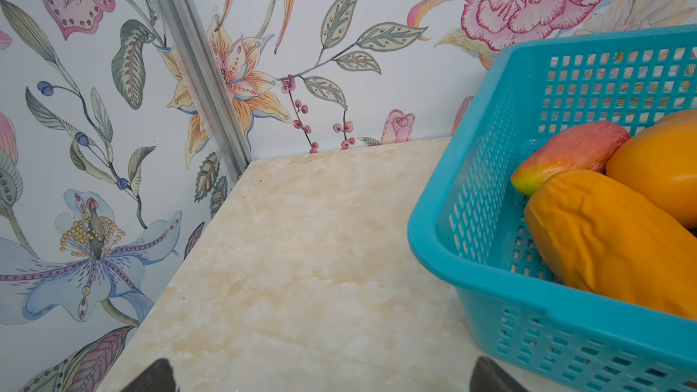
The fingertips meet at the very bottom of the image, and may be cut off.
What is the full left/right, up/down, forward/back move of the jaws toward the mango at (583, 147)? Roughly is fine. 23 cm right, 1 cm up and 19 cm forward.
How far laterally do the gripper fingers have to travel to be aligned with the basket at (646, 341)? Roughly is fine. 11 cm right.
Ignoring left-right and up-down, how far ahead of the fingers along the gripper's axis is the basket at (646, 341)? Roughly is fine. 1 cm.
